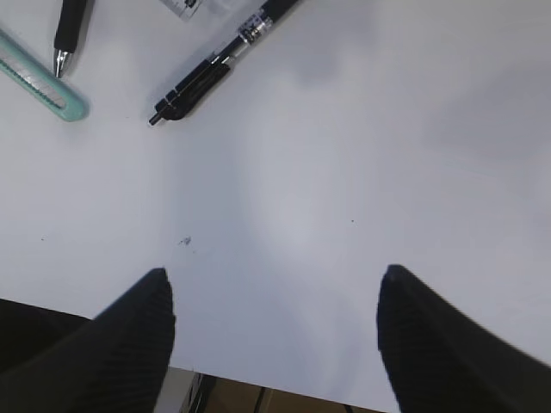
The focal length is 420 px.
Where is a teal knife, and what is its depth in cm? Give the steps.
Position in the image: (43, 86)
Edges: (26, 90), (46, 67)
Span in the image = √((46 − 26)² + (90 − 67)²) = 30 px
True span ≈ 1.7 cm
Depth = focal length × true span ÷ span in the image = 420 × 1.7 ÷ 30 = 23.8 cm
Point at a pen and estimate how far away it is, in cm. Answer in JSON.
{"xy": [225, 60], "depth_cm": 24.6}
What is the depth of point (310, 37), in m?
0.252
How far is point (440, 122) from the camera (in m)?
0.267
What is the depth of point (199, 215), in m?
0.279
